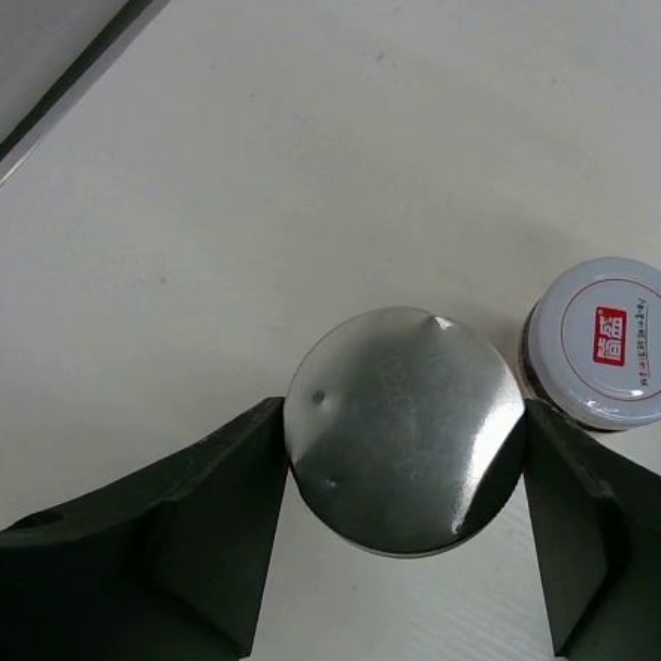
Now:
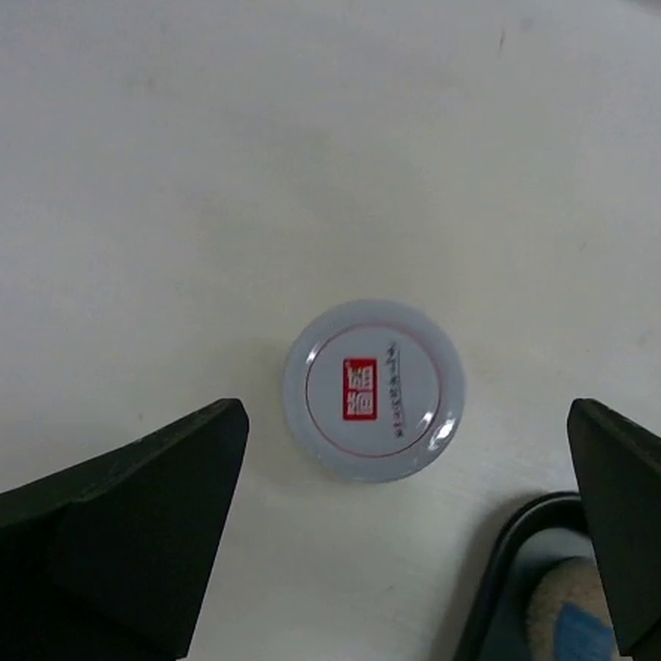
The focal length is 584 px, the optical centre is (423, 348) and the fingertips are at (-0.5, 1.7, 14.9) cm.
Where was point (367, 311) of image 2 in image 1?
[619, 267]
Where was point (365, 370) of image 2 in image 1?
[616, 320]
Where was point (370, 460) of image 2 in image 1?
[618, 402]
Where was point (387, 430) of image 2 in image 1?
[633, 377]
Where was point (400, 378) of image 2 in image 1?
[647, 332]
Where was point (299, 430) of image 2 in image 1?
[552, 364]
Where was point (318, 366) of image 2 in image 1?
[573, 309]
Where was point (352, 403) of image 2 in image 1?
[603, 348]
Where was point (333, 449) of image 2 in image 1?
[584, 388]
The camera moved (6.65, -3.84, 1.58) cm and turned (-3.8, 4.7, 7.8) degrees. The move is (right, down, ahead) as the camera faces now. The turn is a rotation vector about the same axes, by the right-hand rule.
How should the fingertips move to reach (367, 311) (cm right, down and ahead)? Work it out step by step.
In image 1: (619, 267)
Lens distortion: small
Without the rotation = (619, 267) rotated by (3.8, -4.7, -7.8) degrees = (554, 207)
Parallax in x = 554 − 367 = 187 px
Pixels from centre = 554 − 423 = 131 px
Depth = (focal length × move right − pixels from centre × move ahead) / parallax = (584 × 6.65 − 131 × 1.58) / 187 = (3883.6 − 206.98) / 187 = 3676.62 / 187 = 19.7 cm
Right of the camera = (x − centre x) × depth / focal length = (367 − 423) × 19.7 / 584 = -1.9 cm
Down from the camera = (y − centre y) × depth / focal length = (311 − 348) × 19.7 / 584 = -1.2 cm
Offset = (right, down, depth) − fingertips = (-1.9, -1.2, 19.7) − (-0.5, 1.7, 14.9) = (-1.4, -2.9, 4.8) cm
Is that point where the fingertips would close? no
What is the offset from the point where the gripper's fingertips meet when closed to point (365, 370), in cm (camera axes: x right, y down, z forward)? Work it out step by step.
In image 1: (616, 320)
Lens distortion: small
Without the rotation = (616, 320) rotated by (3.8, -4.7, -7.8) degrees = (557, 260)
Parallax in x = 557 − 365 = 192 px
Pixels from centre = 557 − 423 = 134 px
Depth = (focal length × move right − pixels from centre × move ahead) / parallax = (584 × 6.65 − 134 × 1.58) / 192 = (3883.6 − 211.72) / 192 = 3671.88 / 192 = 19.1 cm
Right of the camera = (x − centre x) × depth / focal length = (365 − 423) × 19.1 / 584 = -1.9 cm
Down from the camera = (y − centre y) × depth / focal length = (370 − 348) × 19.1 / 584 = 0.7 cm
Offset = (right, down, depth) − fingertips = (-1.9, 0.7, 19.1) − (-0.5, 1.7, 14.9) = (-1.4, -1.0, 4.2) cm
Is that point where the fingertips would close? no
